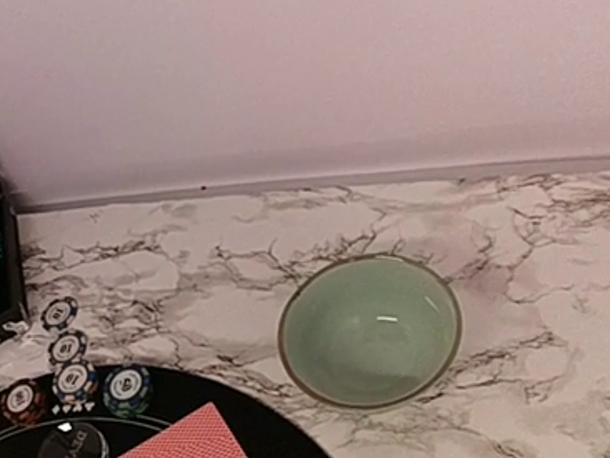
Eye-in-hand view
how far away is the point at (200, 288) from the camera in this shot
Answer in centimeters. Answer: I'd estimate 50.3 cm.
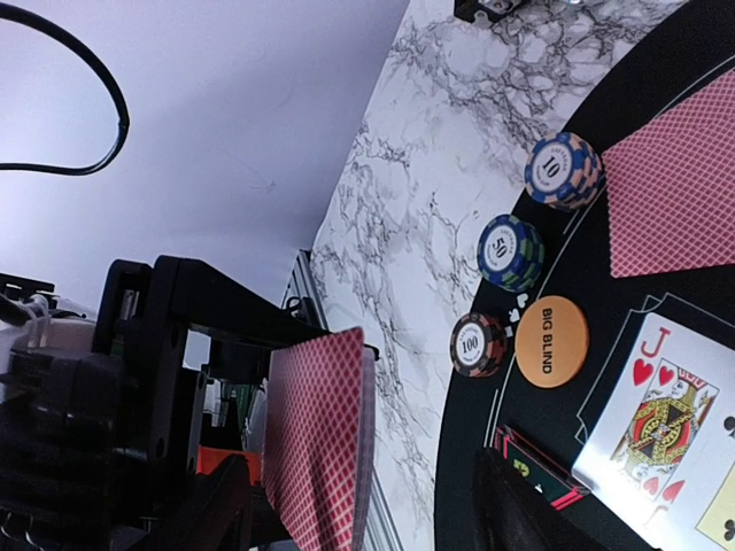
how far away is the point at (563, 38) from the camera in this shot
Answer in centimeters. Answer: I'd estimate 20.8 cm.
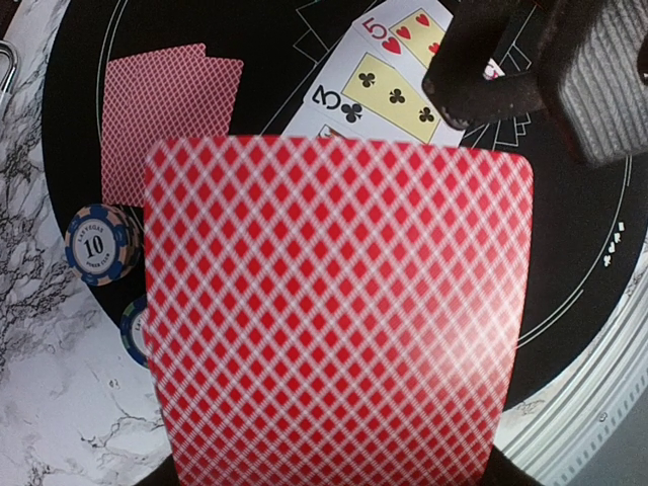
how far away is the point at (489, 109) from the camera in this shot
Answer in centimeters. Answer: I'd estimate 7.1 cm.
